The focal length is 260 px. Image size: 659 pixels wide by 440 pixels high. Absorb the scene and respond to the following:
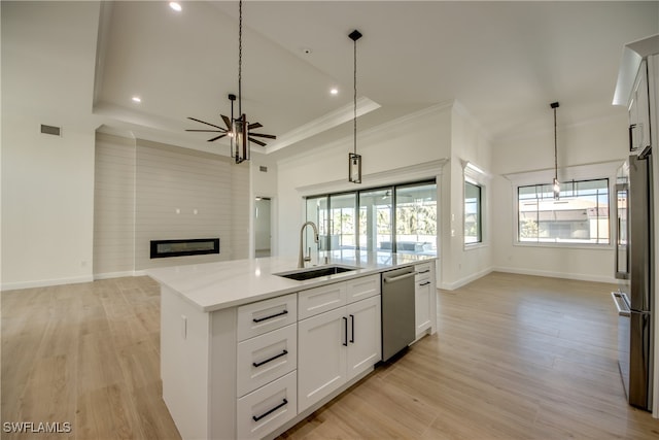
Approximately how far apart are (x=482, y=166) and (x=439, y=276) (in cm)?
299

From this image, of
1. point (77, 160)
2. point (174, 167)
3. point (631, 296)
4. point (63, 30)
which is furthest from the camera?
point (174, 167)

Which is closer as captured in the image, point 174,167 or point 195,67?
point 195,67

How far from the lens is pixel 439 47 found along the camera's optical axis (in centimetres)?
323

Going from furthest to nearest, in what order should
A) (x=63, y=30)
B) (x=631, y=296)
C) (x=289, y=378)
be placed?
(x=63, y=30), (x=631, y=296), (x=289, y=378)

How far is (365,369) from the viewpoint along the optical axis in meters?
2.00

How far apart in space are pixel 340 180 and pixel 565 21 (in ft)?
15.3

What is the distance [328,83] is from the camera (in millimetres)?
4254

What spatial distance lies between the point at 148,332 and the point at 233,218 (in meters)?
5.08

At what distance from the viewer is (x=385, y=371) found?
2168 mm

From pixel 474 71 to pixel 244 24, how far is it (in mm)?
3161

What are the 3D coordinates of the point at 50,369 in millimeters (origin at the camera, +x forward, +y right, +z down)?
(2176, -2358, 1264)

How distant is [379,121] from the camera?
534 centimetres

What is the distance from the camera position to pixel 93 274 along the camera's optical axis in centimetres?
562

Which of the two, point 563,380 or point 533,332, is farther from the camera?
point 533,332

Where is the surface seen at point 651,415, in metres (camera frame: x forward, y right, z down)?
(1.64, 2.05, 1.25)

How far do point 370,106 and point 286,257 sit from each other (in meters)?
3.47

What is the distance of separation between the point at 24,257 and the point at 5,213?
852mm

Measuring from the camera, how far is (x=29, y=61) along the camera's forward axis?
329cm

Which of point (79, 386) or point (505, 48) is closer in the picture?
point (79, 386)

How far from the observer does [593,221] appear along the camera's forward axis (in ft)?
17.9

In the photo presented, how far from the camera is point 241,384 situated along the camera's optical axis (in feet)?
4.08

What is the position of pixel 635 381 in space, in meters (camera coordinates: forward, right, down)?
(1.72, 2.05, 1.08)
